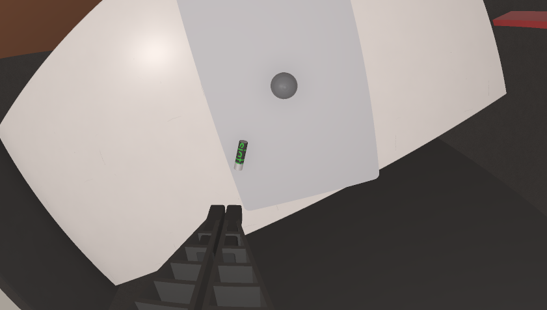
**Question:** how far the ball near [283, 85] from the battery near [240, 155]
(in cm) No need to be exact. Leave out the unit.
**Answer:** 14

**Question:** Which has the lower depth value, the ball near [283, 85] or the battery near [240, 155]?
**Answer:** ball

**Question:** Is the distance from the camera to the surface at [138, 86] smaller than the distance from the camera to the surface at [399, 286]?
**Answer:** Yes

**Question:** depth of the surface at [58, 169]
(in cm) No need to be exact. Leave out the unit.
**Answer:** 45

**Question:** camera distance: the surface at [487, 229] less than the surface at [531, 303]?
**Answer:** No

**Question:** Does the surface at [497, 1] sit beyond the 50 centimeters mark from the camera?
**Answer:** Yes

**Question:** The surface at [399, 286] is how far from the surface at [278, 200]? (in cm) No need to be exact. Leave out the unit.
**Answer:** 36

